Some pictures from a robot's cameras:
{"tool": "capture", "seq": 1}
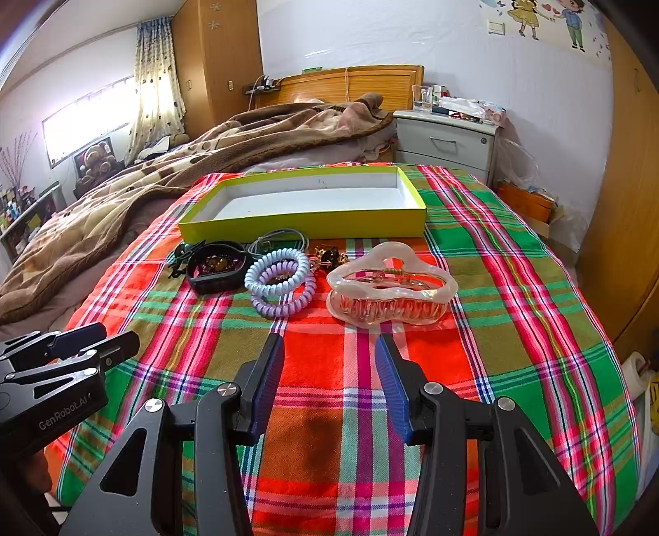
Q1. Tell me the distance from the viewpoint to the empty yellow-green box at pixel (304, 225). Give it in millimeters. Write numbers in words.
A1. Two hundred fifty-one millimetres

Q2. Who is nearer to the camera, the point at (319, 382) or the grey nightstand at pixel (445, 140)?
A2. The point at (319, 382)

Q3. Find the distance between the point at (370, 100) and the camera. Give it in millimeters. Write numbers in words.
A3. Eight hundred ninety-two millimetres

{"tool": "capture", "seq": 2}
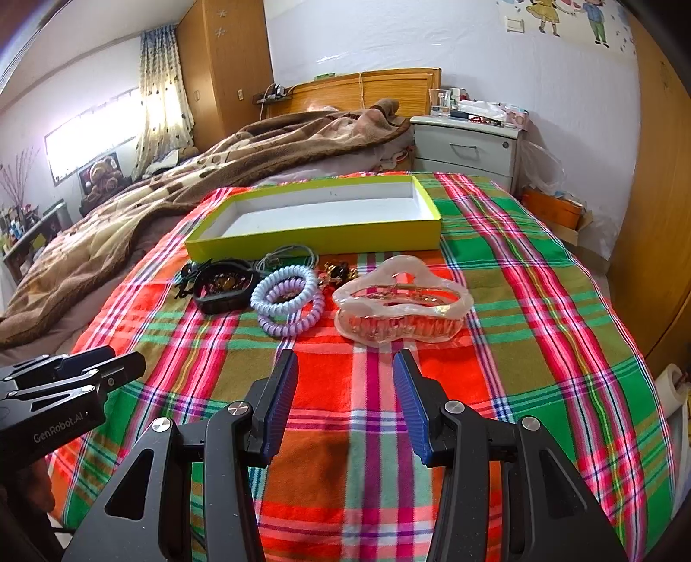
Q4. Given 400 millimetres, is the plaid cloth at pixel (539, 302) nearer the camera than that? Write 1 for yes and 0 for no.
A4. 1

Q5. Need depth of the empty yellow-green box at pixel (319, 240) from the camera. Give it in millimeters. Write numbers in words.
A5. Two hundred fifty-three millimetres

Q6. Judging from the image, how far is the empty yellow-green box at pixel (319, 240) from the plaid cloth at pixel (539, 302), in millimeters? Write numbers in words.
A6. Two hundred twelve millimetres

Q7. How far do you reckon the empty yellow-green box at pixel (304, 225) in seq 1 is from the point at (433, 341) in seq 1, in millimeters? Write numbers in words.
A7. One hundred sixty-three millimetres

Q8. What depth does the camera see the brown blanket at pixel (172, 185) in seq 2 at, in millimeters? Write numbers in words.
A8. Seven hundred eighty-seven millimetres

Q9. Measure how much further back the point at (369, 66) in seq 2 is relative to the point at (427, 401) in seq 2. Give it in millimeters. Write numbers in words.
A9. One thousand one hundred thirteen millimetres

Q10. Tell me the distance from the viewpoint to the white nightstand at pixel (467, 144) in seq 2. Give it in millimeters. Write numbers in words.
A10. Seven hundred fifty-two millimetres

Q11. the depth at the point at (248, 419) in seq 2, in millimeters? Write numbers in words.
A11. Seventy-three millimetres

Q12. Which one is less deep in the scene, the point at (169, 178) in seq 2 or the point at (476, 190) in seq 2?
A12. The point at (476, 190) in seq 2

